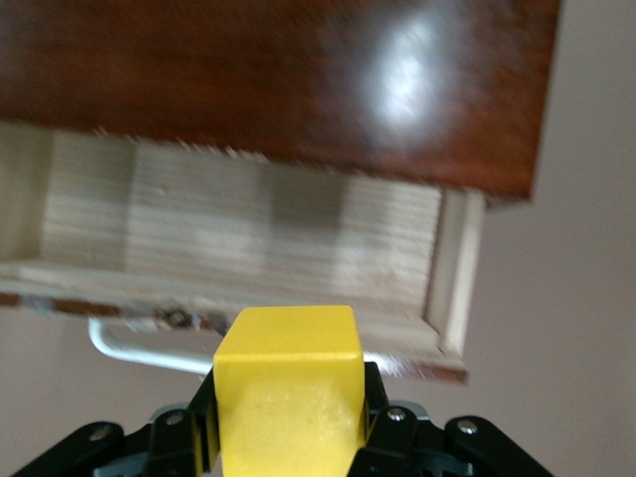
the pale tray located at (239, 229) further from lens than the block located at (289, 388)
Yes.
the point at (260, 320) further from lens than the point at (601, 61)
No.
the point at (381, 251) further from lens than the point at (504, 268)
No.
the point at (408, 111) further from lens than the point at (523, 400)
No.
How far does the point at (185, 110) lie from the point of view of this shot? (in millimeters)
203 mm.
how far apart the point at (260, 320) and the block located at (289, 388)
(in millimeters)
37 mm.
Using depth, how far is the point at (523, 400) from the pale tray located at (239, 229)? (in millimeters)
299 mm.
